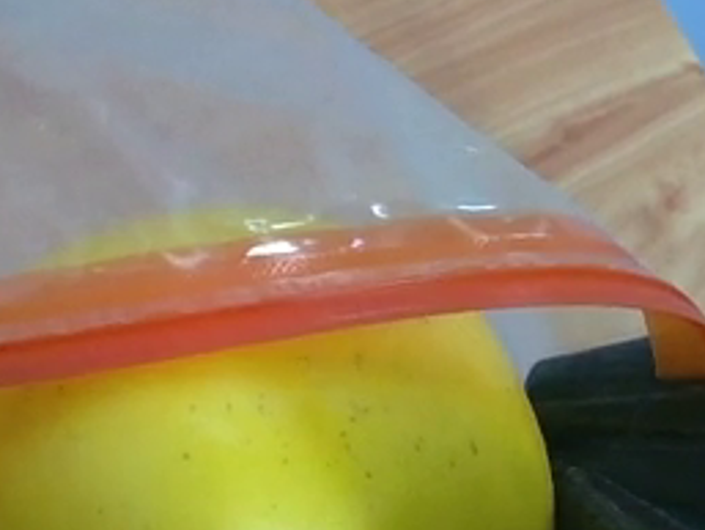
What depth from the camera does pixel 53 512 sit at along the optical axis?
98 mm

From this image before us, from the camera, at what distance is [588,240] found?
0.12m

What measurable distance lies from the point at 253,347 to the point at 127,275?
0.01 m

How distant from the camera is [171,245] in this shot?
0.333 ft

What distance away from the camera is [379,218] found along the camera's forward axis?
0.351 feet

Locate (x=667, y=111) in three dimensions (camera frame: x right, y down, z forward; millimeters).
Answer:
(169, -82, 606)

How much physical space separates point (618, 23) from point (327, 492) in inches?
21.72

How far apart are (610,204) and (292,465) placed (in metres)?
0.46

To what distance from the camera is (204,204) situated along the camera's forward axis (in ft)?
0.35

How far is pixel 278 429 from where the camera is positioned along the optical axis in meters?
0.10

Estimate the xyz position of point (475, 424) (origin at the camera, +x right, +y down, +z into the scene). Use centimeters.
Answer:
(1.3, 1.7, 11.4)

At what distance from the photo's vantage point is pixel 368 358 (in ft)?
0.36

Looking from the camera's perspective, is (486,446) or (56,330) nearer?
(56,330)

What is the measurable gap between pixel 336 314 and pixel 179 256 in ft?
0.05

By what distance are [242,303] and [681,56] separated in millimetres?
588

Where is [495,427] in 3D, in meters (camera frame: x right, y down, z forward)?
(0.015, 0.017, 0.117)

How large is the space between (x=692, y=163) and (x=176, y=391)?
54.2 centimetres

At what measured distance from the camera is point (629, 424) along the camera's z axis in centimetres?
13.7

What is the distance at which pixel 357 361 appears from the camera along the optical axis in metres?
0.11
